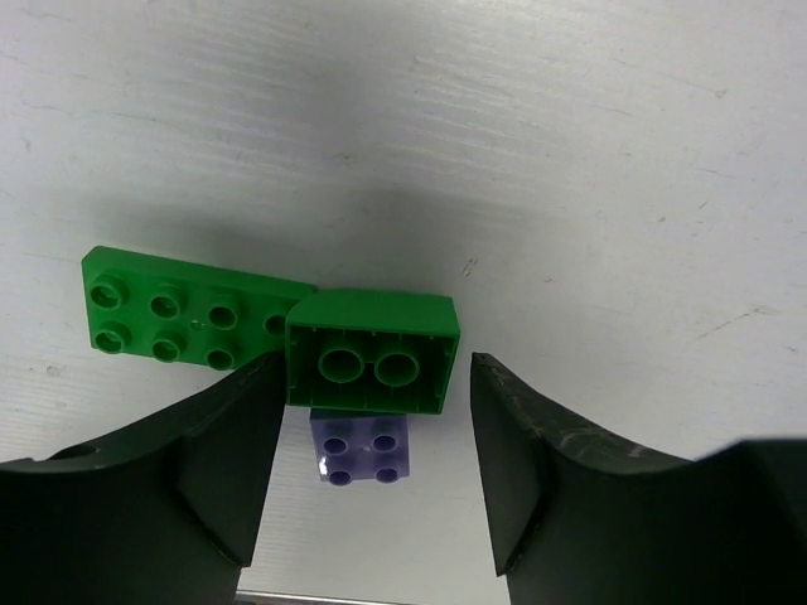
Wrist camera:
Mirror the photo across its vertical centre line. From the lilac square brick at (x=359, y=446), which way is the green brick at (x=167, y=309) now, right or left?
=> right
Which word wrongly describes where the lilac square brick at (x=359, y=446) is relative to the green brick at (x=167, y=309), right or left?
=> left
